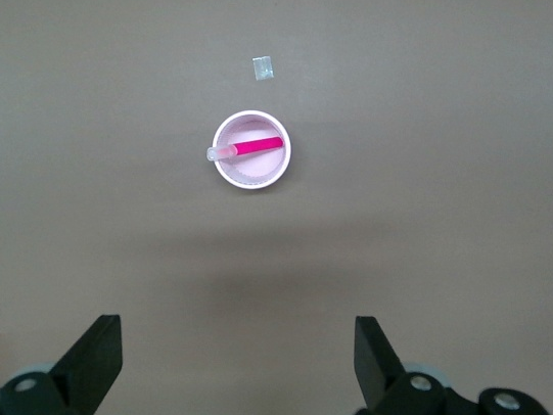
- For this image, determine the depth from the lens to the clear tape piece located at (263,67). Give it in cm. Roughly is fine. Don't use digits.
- Fifty-four centimetres
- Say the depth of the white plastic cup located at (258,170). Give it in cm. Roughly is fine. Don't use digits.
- Fifty-four centimetres
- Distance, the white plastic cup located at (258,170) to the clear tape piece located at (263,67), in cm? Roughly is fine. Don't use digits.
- Fourteen centimetres
